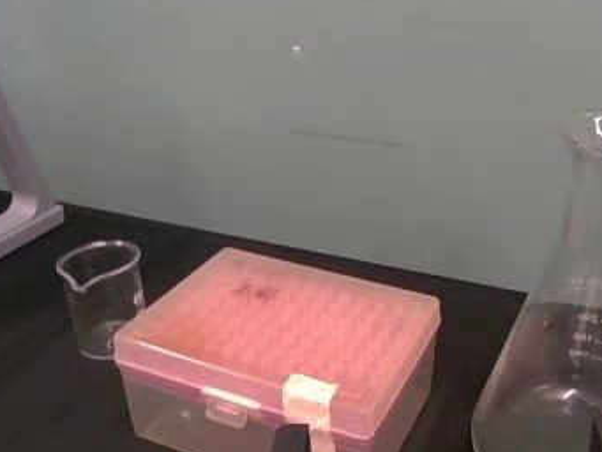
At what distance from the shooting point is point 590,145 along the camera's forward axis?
0.726 feet

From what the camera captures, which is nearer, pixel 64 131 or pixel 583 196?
pixel 583 196

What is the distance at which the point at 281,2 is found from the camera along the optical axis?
0.677 m

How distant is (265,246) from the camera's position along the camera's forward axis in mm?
469

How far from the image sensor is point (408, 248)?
0.741 meters

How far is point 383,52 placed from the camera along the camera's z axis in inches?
25.70

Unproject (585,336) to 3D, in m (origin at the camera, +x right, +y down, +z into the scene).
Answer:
(0.105, 0.041, 0.248)

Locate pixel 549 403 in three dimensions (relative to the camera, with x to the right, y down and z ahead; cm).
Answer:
(10.1, 7.3, 27.3)

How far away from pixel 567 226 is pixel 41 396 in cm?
25.7

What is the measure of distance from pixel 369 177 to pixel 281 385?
0.474 m

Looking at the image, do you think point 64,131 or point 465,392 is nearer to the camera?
point 465,392

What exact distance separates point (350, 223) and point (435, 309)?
45.5 centimetres

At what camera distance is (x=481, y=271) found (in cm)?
71.3

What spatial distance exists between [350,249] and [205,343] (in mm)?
490

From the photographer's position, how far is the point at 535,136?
2.037 ft

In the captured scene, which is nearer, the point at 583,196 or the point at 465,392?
the point at 583,196

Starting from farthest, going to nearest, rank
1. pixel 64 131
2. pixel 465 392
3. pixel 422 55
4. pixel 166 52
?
pixel 64 131 → pixel 166 52 → pixel 422 55 → pixel 465 392

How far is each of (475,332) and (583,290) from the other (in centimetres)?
13.6

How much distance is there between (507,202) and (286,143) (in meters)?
0.241

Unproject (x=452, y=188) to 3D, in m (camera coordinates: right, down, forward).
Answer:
(0.152, -0.038, 0.684)

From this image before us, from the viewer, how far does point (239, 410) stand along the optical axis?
0.274 metres

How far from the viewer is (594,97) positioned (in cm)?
58.1

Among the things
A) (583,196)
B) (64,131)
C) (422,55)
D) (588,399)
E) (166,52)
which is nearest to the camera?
(583,196)
